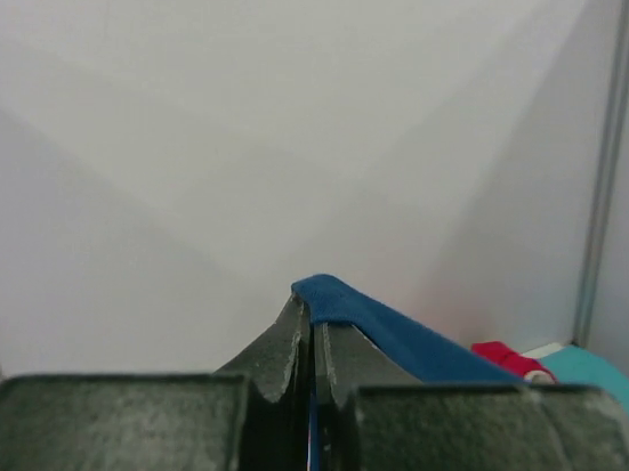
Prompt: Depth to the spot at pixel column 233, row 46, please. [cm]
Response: 63.7 cm

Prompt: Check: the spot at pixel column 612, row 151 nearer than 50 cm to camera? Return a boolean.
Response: false

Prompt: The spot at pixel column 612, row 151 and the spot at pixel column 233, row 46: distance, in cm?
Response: 79.0 cm

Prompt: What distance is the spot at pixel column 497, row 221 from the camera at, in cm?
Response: 91.6 cm

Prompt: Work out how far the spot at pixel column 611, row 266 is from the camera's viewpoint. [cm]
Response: 97.8 cm

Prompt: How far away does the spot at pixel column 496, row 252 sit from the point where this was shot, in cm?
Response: 94.7 cm

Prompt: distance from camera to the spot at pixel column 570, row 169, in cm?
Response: 92.5 cm

